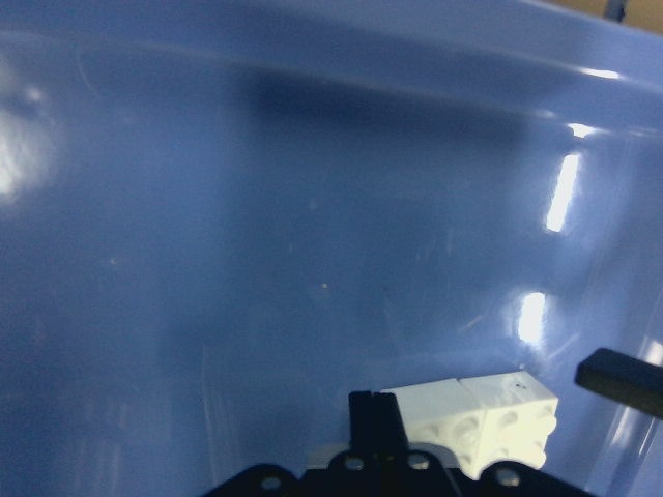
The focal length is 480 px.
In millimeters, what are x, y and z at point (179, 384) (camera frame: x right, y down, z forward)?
(-47, 41, 147)

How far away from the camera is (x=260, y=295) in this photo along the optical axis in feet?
0.480

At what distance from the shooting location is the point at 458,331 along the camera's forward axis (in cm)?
17.9

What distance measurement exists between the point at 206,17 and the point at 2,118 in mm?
52

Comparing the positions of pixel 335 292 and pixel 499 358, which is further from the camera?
pixel 499 358

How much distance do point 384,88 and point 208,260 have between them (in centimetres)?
7.1

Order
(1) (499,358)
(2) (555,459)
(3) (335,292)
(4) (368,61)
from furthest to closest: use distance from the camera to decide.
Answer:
1. (2) (555,459)
2. (1) (499,358)
3. (3) (335,292)
4. (4) (368,61)

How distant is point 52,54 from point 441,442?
0.159 m

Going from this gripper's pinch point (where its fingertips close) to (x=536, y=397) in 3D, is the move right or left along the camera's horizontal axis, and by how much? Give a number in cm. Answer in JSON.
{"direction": "right", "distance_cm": 6.2}

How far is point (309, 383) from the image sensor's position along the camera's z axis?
0.536 ft

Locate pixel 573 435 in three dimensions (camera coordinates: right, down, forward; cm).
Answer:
(11.2, 8.7, 22.5)

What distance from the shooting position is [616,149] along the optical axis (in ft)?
0.576

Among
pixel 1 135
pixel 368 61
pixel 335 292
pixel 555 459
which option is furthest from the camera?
pixel 555 459

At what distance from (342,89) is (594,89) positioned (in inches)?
3.35

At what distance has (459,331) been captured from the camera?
179 millimetres

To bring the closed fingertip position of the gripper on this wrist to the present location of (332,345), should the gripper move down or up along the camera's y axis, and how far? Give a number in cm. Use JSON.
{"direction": "up", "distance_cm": 2.6}

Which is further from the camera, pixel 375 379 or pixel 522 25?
pixel 375 379

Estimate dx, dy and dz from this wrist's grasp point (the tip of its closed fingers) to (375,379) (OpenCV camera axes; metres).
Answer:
(0.002, -0.011, 0.012)

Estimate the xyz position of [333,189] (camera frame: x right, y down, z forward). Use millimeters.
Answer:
(0, -18, 143)

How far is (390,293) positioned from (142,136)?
0.090 metres

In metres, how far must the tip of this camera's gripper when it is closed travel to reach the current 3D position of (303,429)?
0.026

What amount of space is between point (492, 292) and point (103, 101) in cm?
14.0

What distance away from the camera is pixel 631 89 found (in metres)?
0.160

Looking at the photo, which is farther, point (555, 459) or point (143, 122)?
point (555, 459)

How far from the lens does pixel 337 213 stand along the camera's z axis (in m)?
0.146

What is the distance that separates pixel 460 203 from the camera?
16.0cm

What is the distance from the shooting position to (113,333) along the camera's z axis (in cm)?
13.5
